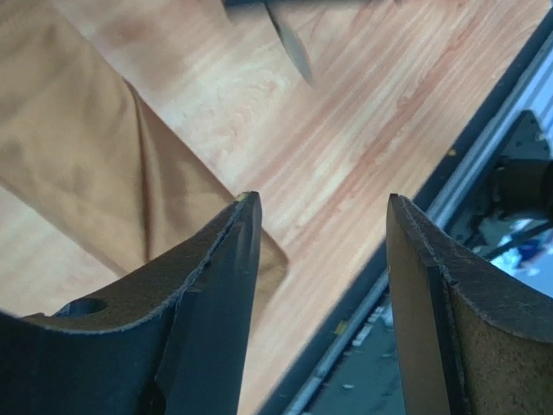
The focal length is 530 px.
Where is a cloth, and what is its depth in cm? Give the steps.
Location: (13, 88)
Opposite edges: (11, 190), (122, 79)
Size in the image = √((122 − 11)² + (190 − 79)²) = 157 px
Real size ≈ 8.8 cm
Distance from the camera = focal length × real size / size in the image = 530 × 8.8 / 157 = 29.7 cm
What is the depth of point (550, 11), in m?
0.671
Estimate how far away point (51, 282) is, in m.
0.310
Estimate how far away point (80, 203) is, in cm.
31.6
